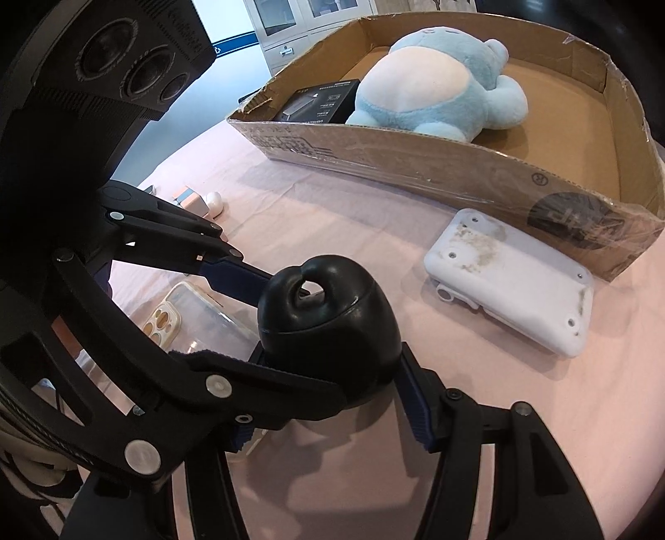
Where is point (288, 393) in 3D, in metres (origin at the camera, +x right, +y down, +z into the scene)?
(-0.012, 0.035, 0.070)

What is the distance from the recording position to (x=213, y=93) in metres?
1.109

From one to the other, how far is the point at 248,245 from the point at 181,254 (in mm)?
117

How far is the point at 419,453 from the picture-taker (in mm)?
98

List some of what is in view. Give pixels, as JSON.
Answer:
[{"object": "clear phone case", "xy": [195, 320]}]

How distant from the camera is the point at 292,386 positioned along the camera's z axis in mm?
69

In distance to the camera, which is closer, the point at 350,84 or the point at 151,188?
the point at 350,84

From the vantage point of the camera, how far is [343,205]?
0.722 feet

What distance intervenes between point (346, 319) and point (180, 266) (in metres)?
0.082

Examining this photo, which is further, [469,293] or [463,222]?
[463,222]

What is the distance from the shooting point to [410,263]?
16.8cm

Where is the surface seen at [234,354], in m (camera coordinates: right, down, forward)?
(-0.064, 0.052, 0.156)

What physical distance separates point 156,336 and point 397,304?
0.182m

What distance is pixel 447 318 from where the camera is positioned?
0.451ft

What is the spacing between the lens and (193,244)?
0.106 m

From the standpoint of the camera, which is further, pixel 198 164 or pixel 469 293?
pixel 198 164

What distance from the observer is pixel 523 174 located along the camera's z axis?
9.9 centimetres

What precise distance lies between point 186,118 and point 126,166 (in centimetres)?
45.4
